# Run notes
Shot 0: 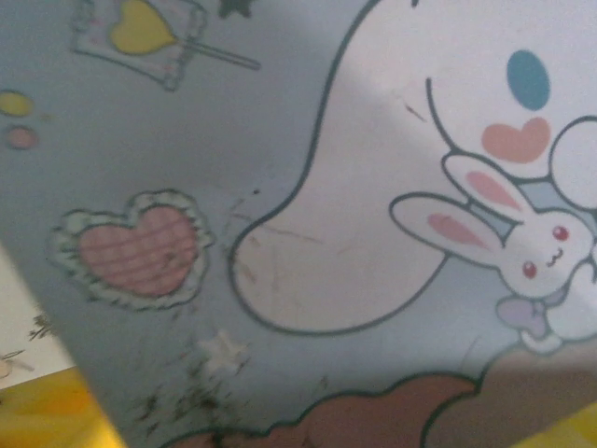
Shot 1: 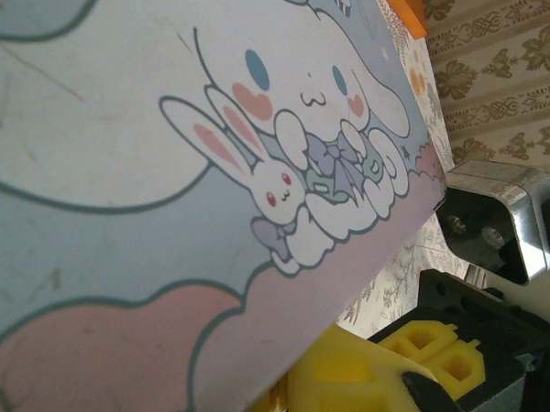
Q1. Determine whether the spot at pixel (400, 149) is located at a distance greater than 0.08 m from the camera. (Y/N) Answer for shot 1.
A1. Y

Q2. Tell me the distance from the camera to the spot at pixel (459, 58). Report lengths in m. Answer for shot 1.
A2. 0.618

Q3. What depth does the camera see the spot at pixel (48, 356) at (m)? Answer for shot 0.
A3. 0.121

